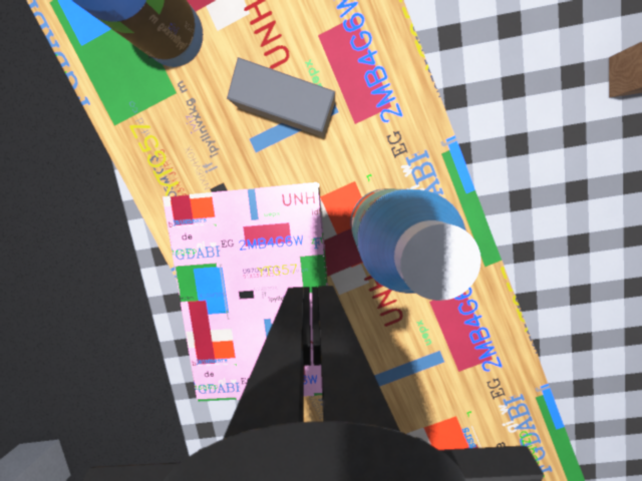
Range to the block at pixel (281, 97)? Its depth is about 8.8 in.
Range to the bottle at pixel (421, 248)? Its depth is about 4.7 in.
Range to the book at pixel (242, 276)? Its depth is about 9.9 in.
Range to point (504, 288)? Its depth is about 10.5 in.
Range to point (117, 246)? Its depth is about 36.8 in.
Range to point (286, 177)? Its depth is about 10.2 in.
